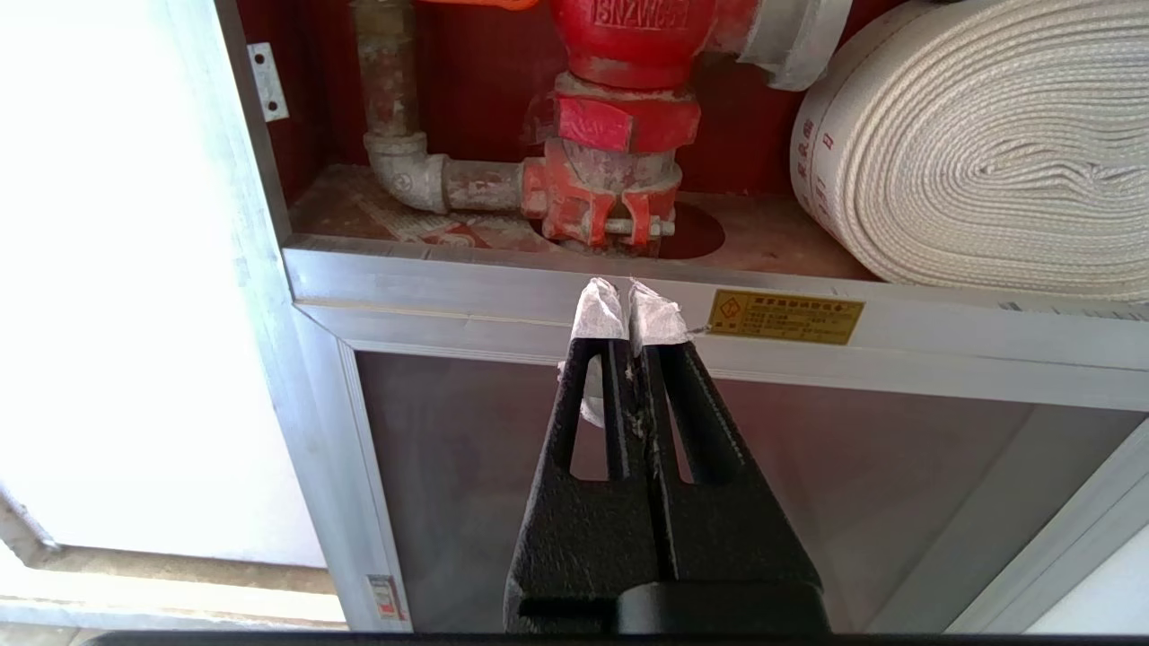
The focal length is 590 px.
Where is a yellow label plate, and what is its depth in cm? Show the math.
Location: (786, 317)
Edges: (709, 310), (857, 323)
Size in the image = sqrt((857 - 709)^2 + (323 - 310)^2) = 149 px
Physical size ≈ 9.5 cm
Depth = focal length * physical size / size in the image = 590 * 9.5 / 149 = 37.6 cm
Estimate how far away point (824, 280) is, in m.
0.37
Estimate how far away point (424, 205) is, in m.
0.41
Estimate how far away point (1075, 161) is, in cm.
34.8
